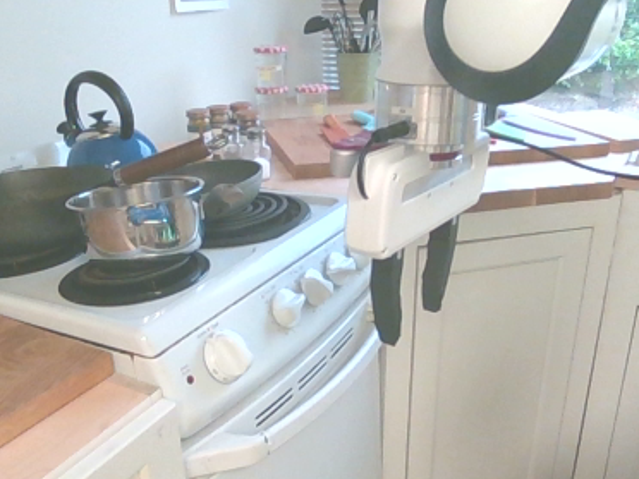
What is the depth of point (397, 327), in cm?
59.3
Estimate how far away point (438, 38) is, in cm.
42.4
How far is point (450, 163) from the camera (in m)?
0.594
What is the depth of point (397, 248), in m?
0.559
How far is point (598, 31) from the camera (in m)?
0.431
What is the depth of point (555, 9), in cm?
38.1
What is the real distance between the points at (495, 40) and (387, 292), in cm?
24.5
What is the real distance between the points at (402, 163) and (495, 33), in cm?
14.0
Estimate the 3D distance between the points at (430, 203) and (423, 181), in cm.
2.4
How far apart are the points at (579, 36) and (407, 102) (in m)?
0.157
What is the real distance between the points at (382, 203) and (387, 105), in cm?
8.9
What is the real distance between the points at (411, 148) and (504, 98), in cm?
10.9
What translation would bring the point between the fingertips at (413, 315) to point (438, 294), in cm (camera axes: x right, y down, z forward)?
3.0, -1.9, 2.2
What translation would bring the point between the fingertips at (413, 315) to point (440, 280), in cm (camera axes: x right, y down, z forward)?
3.0, -3.2, 1.6
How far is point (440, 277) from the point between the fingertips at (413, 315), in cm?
4.8
